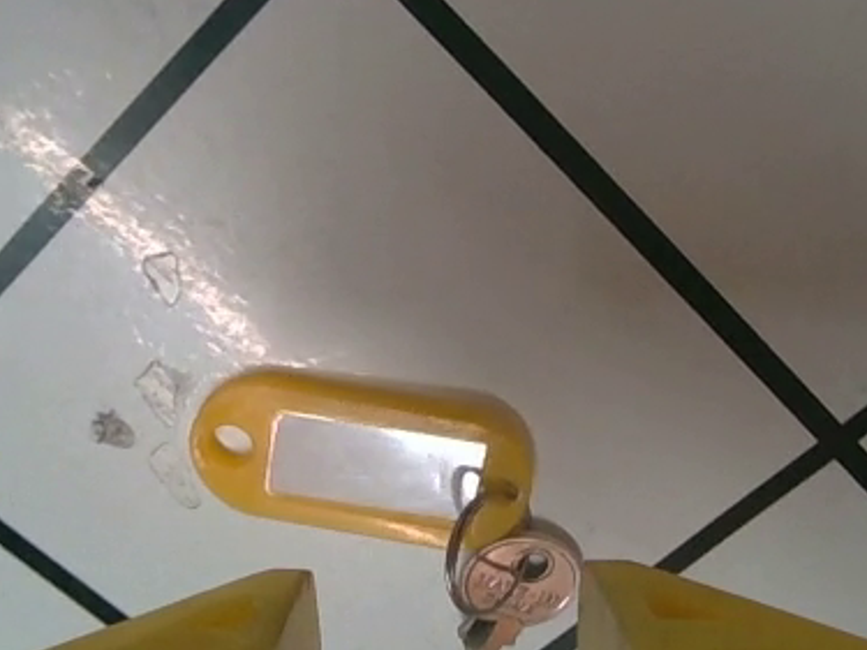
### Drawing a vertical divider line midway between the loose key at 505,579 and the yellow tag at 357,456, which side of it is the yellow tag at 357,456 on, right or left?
Left

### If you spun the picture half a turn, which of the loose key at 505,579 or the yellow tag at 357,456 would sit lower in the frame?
The yellow tag

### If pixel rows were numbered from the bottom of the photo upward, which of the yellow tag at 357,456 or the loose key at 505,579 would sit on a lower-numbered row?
The loose key

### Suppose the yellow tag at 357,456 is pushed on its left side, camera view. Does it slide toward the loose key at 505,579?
Yes

